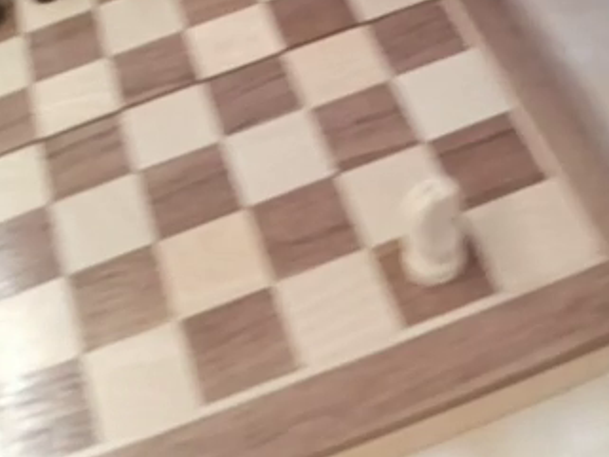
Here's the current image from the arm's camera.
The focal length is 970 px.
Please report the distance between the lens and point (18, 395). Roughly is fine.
286 mm.

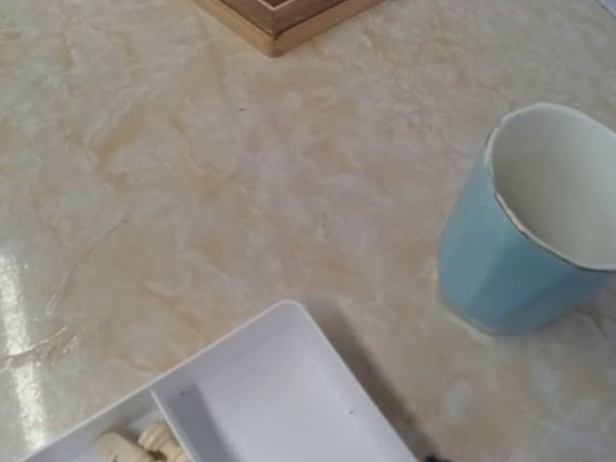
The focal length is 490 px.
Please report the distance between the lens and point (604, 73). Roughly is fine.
390 mm.

